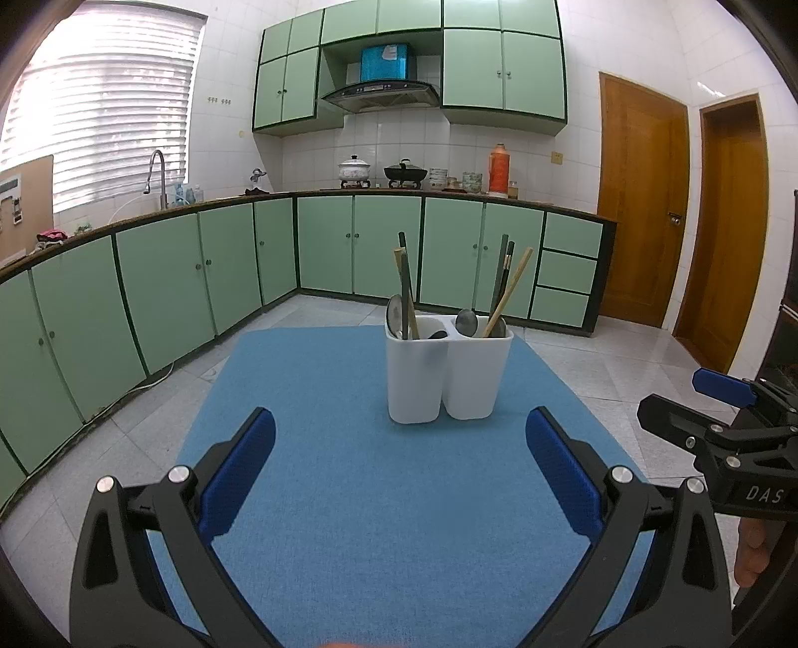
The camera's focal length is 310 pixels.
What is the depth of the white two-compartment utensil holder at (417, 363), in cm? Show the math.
True size ≈ 6.9 cm
Edges: (387, 371), (446, 368)
Size in the image = sqrt((446 - 387)^2 + (371 - 368)^2) = 59 px
Depth = focal length * true size / size in the image = 310 * 6.9 / 59 = 36.3 cm
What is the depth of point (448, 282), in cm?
191.7
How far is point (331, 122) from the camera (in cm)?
203.2
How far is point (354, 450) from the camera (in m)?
0.335
